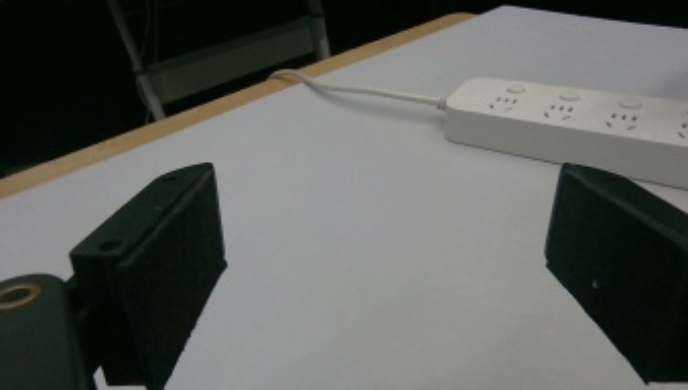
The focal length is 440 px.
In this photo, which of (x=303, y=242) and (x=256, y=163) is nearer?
(x=303, y=242)

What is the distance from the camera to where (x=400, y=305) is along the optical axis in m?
0.239

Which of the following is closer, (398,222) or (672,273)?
(672,273)

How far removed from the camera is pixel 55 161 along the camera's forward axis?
1.589 ft

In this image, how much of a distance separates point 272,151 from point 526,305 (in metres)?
0.261

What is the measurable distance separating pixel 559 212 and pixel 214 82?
177.0 cm

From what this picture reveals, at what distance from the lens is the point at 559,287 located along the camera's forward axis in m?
0.233

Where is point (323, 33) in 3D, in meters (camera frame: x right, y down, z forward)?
(-0.075, -0.599, 1.660)

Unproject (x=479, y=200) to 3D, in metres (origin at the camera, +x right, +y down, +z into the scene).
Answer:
(0.095, 0.004, 0.305)

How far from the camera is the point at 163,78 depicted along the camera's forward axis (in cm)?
168.5

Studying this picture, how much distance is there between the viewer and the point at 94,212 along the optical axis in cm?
36.8

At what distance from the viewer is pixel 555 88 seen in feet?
1.173

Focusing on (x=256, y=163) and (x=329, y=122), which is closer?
(x=256, y=163)

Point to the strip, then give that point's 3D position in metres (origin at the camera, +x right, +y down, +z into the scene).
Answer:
[601,131], at (0.177, -0.044, 0.298)

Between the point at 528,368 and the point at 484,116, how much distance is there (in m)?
0.205

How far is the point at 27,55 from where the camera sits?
158.9 cm

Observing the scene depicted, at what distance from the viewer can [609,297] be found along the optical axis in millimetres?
87

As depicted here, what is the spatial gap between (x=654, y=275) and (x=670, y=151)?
0.257 metres
